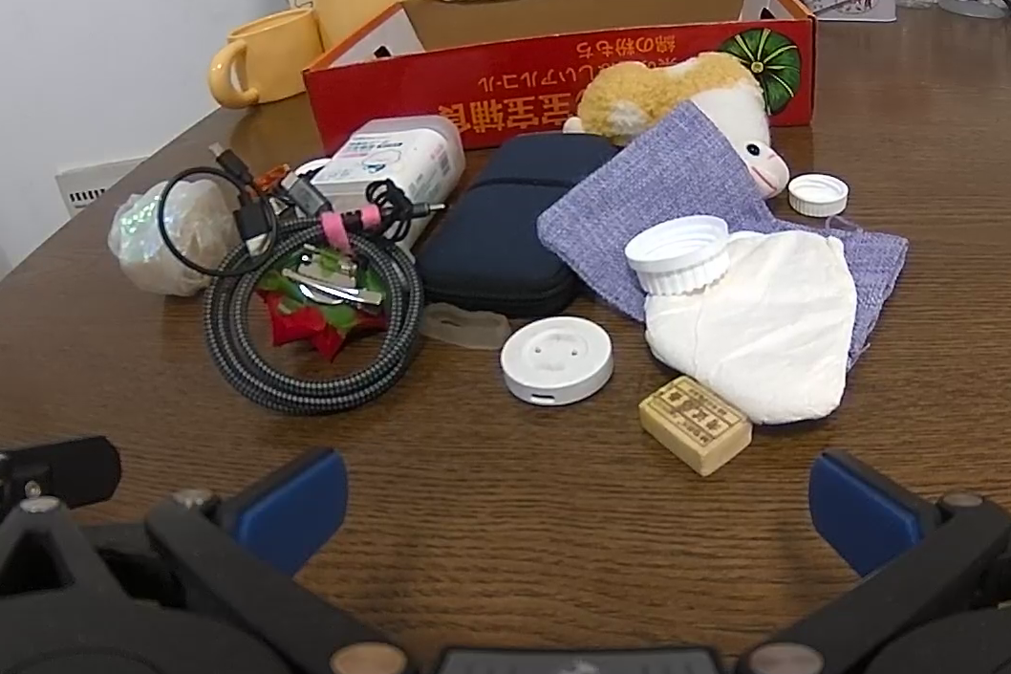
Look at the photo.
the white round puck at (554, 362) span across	4.1 centimeters
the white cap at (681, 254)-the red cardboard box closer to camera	the white cap
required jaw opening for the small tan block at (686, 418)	2.4 centimeters
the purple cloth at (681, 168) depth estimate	30.9 centimeters
